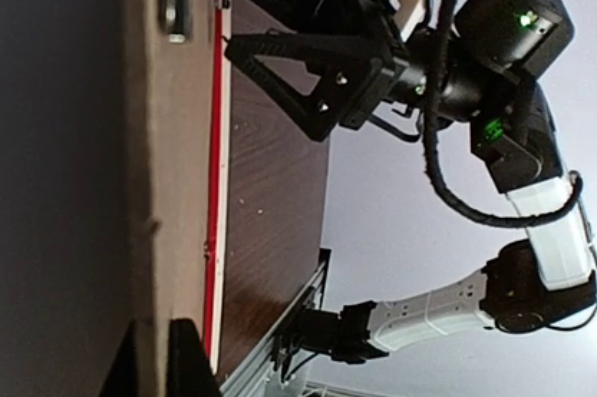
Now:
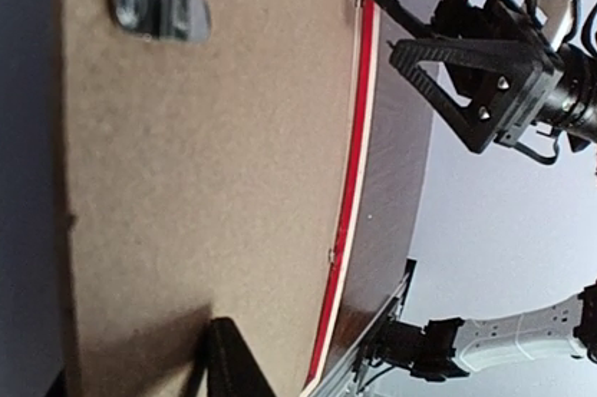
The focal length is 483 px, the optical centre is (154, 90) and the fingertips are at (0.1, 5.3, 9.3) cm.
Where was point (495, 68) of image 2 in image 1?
[332, 64]
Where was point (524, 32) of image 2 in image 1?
[371, 23]
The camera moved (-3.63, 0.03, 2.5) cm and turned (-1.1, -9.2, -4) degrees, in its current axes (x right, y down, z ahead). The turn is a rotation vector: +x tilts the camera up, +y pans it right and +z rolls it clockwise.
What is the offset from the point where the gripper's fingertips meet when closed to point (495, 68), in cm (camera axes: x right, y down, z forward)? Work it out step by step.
Same point in image 1: (332, 64)
Lens distortion: too large to triangulate
Depth: about 20.6 cm
Right of the camera: about 17.6 cm
Down from the camera: about -1.2 cm
From the fingertips = (right, down, depth) - fingertips = (17.6, -1.2, 20.6) - (0.1, 5.3, 9.3) = (17.5, -6.5, 11.3) cm
Between the fingers? no
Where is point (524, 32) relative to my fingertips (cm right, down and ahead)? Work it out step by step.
Same point in image 1: (371, 23)
Lens distortion: too large to triangulate
Depth: about 22.0 cm
Right of the camera: about 21.2 cm
Down from the camera: about -3.3 cm
From the fingertips = (right, down, depth) - fingertips = (21.2, -3.3, 22.0) - (0.1, 5.3, 9.3) = (21.1, -8.6, 12.7) cm
Between the fingers? no
